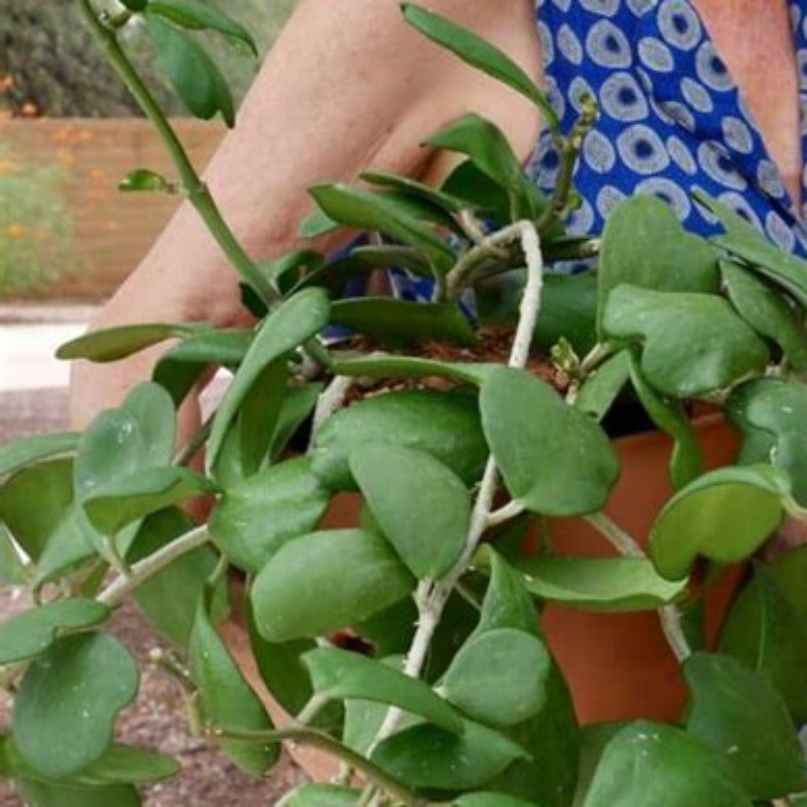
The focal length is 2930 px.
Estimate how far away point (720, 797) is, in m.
1.444
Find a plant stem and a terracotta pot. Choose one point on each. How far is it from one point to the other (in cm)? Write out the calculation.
Plant stem: pixel (482, 501), depth ≈ 148.6 cm
Terracotta pot: pixel (631, 639), depth ≈ 183.6 cm
Difference across the image ≈ 12.4 cm
Depth difference = 183.6 − 148.6 = 35.0 cm
Straight-line distance = √(difference across the image² + depth difference²) = √(12.4² + 35.0²) = 37.1 cm
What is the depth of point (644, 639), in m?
1.845
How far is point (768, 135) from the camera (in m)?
2.702
